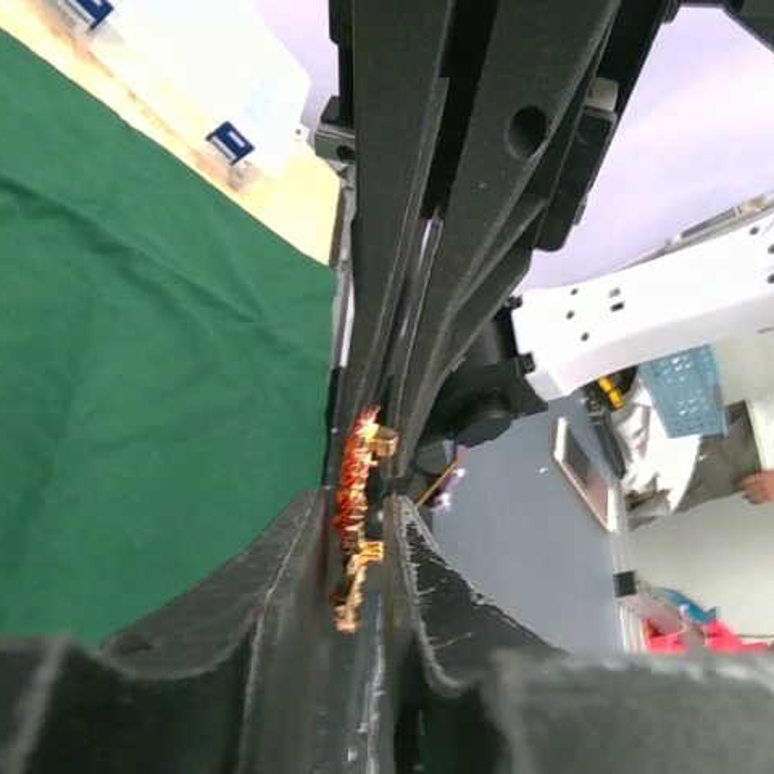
Prompt: what's the side-to-side gap from the fingers to the green cloth at <12, 331>
I need it in cm. Reply in plain English.
Response: Approximately 17.8 cm to the left.

Prompt: Would a 7 cm advance of the TCP along its approach vector fall short of the green cloth at <12, 331>? Yes or no?
Response: Yes

